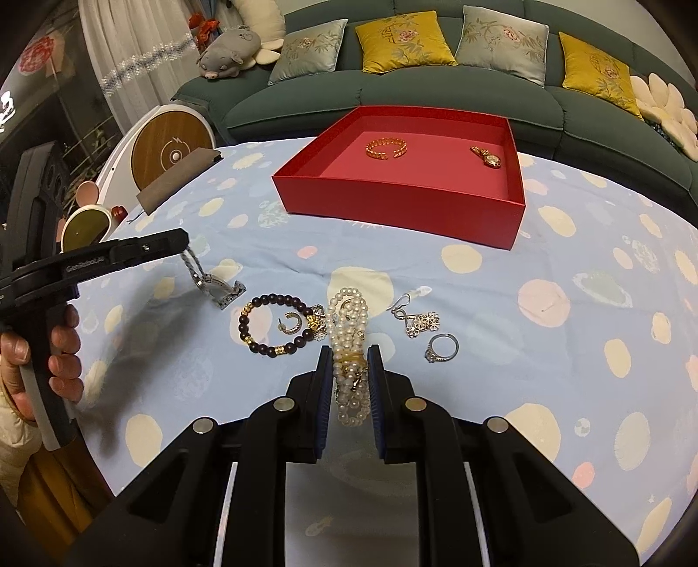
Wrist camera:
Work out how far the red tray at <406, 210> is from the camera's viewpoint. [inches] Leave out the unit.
8.7
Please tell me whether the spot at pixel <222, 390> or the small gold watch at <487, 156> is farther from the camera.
small gold watch at <487, 156>
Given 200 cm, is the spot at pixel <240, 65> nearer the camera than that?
Yep.
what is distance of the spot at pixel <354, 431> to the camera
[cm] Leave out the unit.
14.4
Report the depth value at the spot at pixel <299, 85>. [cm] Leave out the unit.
91.2
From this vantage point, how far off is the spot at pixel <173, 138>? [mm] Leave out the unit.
866
